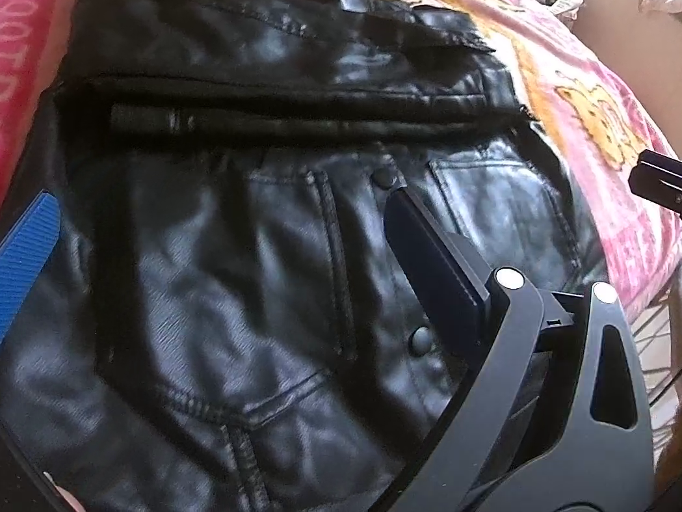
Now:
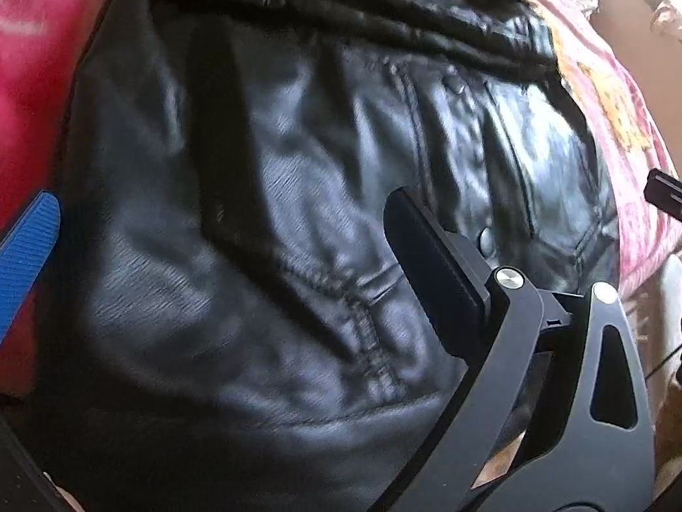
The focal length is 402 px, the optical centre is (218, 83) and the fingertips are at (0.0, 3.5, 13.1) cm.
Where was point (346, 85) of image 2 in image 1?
[250, 211]
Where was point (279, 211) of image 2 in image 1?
[165, 352]
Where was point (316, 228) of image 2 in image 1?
[203, 363]
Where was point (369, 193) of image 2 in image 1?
[273, 318]
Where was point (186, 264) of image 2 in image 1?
[77, 397]
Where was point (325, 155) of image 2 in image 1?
[222, 288]
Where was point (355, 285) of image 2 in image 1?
[239, 412]
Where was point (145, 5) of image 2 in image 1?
[52, 155]
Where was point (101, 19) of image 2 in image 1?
[15, 176]
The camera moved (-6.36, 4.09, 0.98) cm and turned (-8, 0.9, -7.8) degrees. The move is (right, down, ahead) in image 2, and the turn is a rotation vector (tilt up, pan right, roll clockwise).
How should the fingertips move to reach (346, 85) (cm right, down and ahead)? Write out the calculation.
In image 1: (250, 211)
Lens distortion: small
Corrected for the turn = (250, 211) rotated by (8, -0.9, 7.8) degrees = (229, 154)
Shift in x = 229 - 346 = -117 px
Pixels from centre = 229 - 218 = 11 px
Depth = (focal length × move right - pixels from centre × move ahead) / shift = (402 × (-6.36) - 11 × 0.98) / (-117) = (-2556.72 - 10.78) / (-117) = -2567.5 / (-117) = 21.9 cm
Right of the camera ≈ 7.2 cm
Down from the camera ≈ 0.1 cm
From the fingertips = (right, down, depth) - fingertips = (7.2, 0.1, 21.9) - (0.0, 3.5, 13.1) = (7.2, -3.4, 8.8) cm
Would the fingertips close on that exact spot? no
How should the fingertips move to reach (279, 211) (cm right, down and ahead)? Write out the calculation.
In image 1: (165, 352)
Lens distortion: too large to triangulate
Depth ≈ 14.9 cm
Right of the camera ≈ 2.4 cm
Down from the camera ≈ 5.0 cm
From the fingertips = (right, down, depth) - fingertips = (2.4, 5.0, 14.9) - (0.0, 3.5, 13.1) = (2.4, 1.5, 1.8) cm
Would the fingertips close on that exact spot? no
